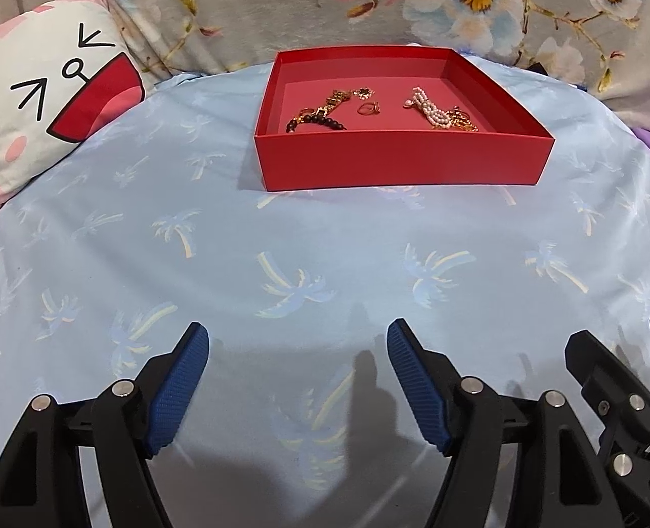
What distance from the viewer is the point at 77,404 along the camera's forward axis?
62 mm

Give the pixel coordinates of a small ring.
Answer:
(369,109)

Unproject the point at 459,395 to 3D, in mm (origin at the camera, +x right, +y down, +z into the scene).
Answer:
(37, 36, 74)

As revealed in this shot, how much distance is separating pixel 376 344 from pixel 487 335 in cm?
6.0

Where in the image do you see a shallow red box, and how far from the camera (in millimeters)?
[402, 161], 208 millimeters

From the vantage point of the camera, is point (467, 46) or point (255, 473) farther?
point (467, 46)

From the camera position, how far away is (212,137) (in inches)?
11.47

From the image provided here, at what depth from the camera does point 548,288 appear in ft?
0.516

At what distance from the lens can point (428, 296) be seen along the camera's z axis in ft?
0.528

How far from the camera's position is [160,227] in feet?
0.673

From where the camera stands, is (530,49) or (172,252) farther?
(530,49)

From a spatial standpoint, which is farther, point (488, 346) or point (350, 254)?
point (350, 254)

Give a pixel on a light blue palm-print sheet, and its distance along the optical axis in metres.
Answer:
[296,267], 0.177 metres

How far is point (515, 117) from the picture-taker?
0.235 m

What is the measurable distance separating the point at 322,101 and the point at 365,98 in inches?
1.98

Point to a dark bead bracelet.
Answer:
[316, 121]

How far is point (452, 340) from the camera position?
143mm

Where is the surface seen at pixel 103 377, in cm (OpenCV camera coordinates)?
(-11.5, 6.3, 12.7)

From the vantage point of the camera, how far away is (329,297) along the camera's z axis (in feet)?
0.536

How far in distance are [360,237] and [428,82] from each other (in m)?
0.300

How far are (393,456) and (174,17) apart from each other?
0.623 meters
